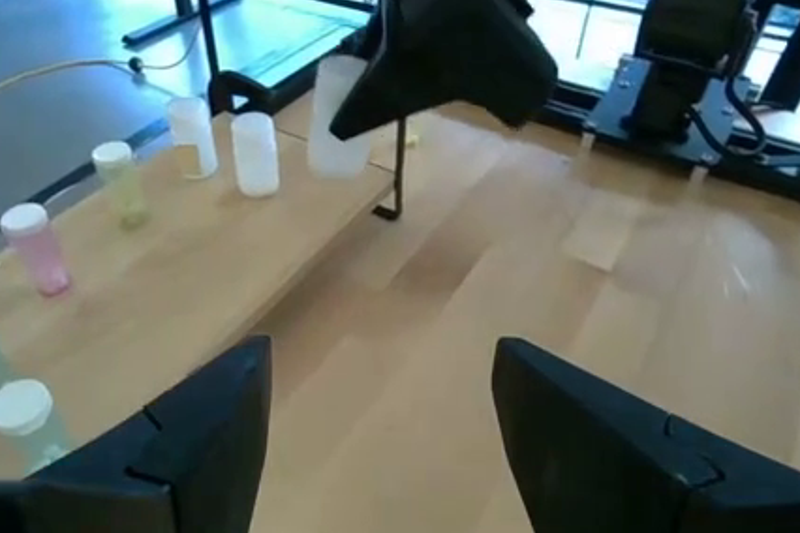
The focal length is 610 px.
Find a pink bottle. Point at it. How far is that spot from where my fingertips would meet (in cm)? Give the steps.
Where the fingertips would meet: pixel (383, 374), depth ≈ 11.0 cm
Pink bottle: pixel (27, 228), depth ≈ 37.7 cm
Ahead = object depth - fingertip depth = 37.7 - 11.0 = 26.7 cm
Right of the fingertips ≈ -19.7 cm
Down from the fingertips ≈ -4.4 cm
Total distance = sqrt(ahead^2 + right^2 + down^2) = sqrt(26.7^2 + (-19.7)^2 + (-4.4)^2) = 33.5 cm
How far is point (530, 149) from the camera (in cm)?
62.2
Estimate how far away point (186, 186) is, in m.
0.502
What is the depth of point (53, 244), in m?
0.402
